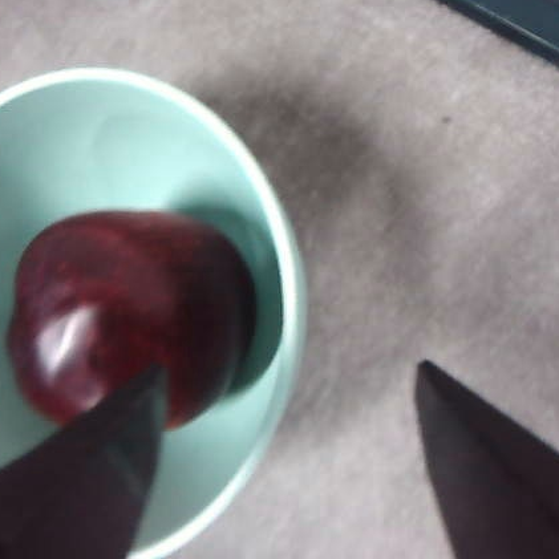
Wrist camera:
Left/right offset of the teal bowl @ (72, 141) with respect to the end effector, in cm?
Left 6.0 cm

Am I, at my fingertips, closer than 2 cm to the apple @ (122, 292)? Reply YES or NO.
NO

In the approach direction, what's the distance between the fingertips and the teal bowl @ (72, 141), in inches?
Approximately 2.4 in

